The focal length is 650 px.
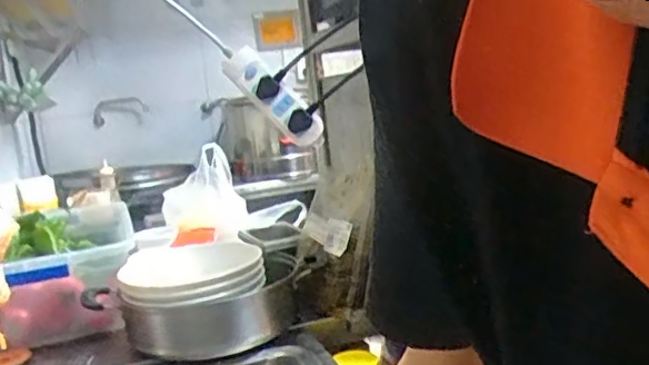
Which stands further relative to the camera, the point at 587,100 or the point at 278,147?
the point at 278,147

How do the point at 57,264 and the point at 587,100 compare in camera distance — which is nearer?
the point at 587,100

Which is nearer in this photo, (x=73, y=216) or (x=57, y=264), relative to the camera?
(x=57, y=264)

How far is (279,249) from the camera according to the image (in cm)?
121.3

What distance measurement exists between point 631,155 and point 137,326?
967 millimetres

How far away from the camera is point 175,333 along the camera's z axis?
1009 millimetres

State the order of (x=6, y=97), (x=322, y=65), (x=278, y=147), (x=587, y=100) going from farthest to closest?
(x=278, y=147), (x=6, y=97), (x=322, y=65), (x=587, y=100)

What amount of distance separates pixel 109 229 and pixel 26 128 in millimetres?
1134

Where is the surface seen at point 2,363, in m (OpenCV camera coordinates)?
(-0.520, 0.292, 1.051)

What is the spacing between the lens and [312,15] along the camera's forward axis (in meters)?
1.301

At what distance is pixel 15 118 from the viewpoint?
7.734 feet

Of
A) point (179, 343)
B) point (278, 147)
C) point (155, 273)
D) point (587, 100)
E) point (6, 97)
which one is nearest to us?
point (587, 100)

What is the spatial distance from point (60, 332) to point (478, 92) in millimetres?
1095

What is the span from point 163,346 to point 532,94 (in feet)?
2.964

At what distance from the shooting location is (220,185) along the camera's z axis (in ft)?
6.214

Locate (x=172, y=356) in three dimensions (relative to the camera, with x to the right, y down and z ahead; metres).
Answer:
(-0.236, 0.271, 1.013)

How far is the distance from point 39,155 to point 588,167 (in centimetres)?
271.4

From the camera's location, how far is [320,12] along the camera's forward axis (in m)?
1.303

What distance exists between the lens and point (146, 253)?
1502mm

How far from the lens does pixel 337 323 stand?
1.075 m

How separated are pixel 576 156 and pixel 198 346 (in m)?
0.912

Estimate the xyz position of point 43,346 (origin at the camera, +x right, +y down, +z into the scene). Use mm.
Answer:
(-479, 280, 1110)

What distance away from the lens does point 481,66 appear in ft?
0.705
